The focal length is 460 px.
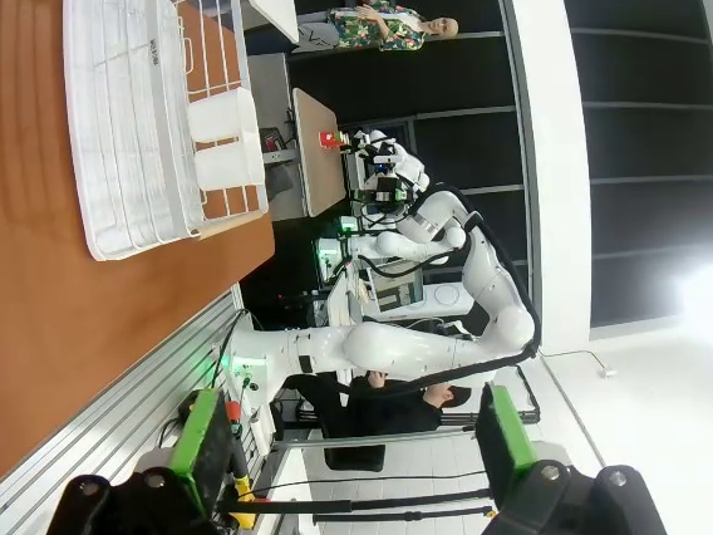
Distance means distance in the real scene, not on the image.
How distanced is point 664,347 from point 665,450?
179.1cm

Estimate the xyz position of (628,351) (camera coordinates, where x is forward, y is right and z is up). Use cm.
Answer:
(412.6, 284.2, -86.3)

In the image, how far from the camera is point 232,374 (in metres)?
1.018

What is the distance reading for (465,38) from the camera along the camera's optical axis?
4.060m

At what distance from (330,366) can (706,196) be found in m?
5.085

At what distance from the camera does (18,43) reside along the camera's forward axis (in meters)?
0.343

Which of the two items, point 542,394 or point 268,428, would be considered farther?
point 542,394

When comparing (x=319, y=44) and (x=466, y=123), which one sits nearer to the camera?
(x=319, y=44)

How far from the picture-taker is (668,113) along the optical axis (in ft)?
12.625

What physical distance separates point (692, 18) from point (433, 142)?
11.261ft

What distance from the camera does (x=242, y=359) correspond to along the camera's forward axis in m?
1.032

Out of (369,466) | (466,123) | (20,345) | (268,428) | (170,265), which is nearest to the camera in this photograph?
(20,345)

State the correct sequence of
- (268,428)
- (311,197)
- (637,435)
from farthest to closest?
(637,435) > (311,197) > (268,428)

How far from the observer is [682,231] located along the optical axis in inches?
164.00

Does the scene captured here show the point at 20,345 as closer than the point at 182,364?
Yes

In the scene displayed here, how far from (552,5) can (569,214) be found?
211.0cm

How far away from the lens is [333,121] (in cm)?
266.0

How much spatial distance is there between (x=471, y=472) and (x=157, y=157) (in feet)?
9.022

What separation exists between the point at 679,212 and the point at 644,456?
2903 millimetres

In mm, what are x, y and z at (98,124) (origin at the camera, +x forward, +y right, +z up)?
(496, -327, 182)

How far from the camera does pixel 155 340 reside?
0.602 meters

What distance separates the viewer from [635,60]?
3751mm

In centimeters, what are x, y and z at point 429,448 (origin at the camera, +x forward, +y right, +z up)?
(319.7, 55.3, -135.4)
